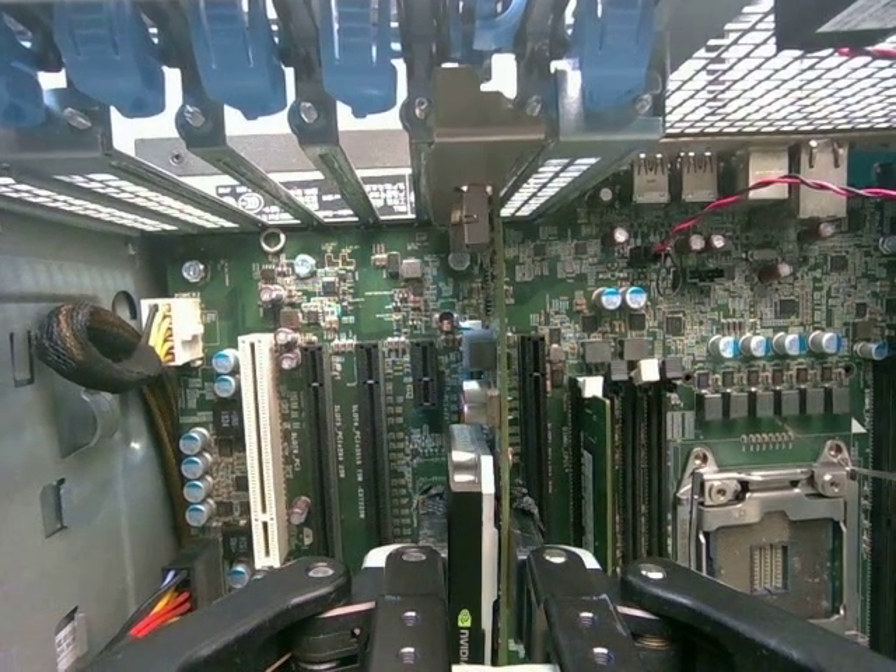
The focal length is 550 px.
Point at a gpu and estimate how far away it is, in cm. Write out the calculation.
Location: (473, 539)
Edge pixels: (448, 543), (497, 543)
Apparent size = 497 - 448 = 49 px
True size ~ 1.1 cm
Depth = focal length * true size / apparent size = 550 * 1.1 / 49 = 12.3 cm
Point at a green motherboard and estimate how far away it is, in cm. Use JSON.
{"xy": [378, 322], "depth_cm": 21.1}
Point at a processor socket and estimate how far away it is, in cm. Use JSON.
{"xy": [763, 525], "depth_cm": 21.9}
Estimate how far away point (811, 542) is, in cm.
22.1
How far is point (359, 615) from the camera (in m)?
0.091
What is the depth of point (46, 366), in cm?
15.0
